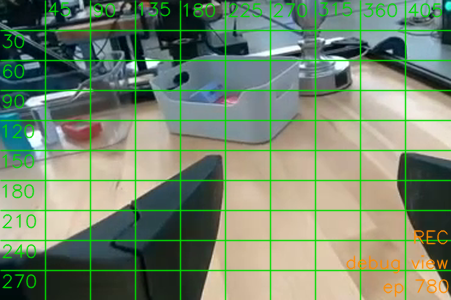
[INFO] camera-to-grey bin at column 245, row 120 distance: 50.6cm
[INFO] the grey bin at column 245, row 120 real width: 20.7cm
